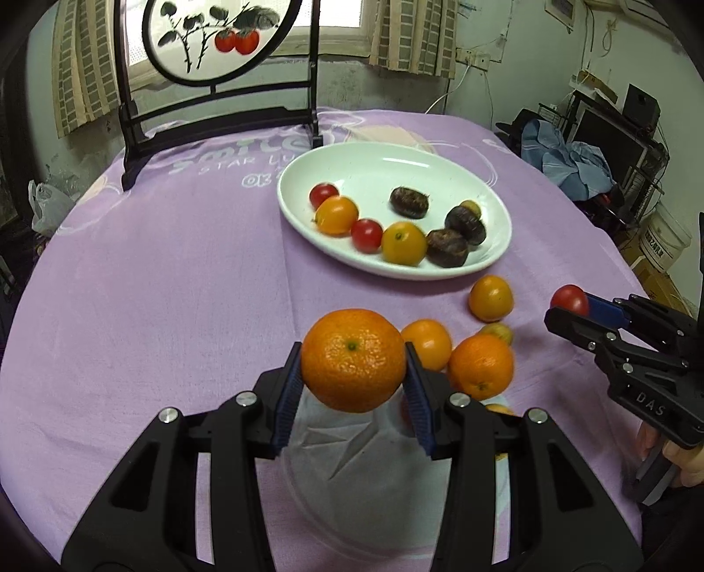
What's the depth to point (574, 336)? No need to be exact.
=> It's 12 cm away.
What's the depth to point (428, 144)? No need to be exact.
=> It's 42 cm away.
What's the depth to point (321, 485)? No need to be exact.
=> It's 12 cm away.
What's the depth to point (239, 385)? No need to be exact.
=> It's 16 cm away.
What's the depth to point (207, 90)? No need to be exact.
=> It's 73 cm away.
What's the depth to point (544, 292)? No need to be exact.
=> It's 23 cm away.
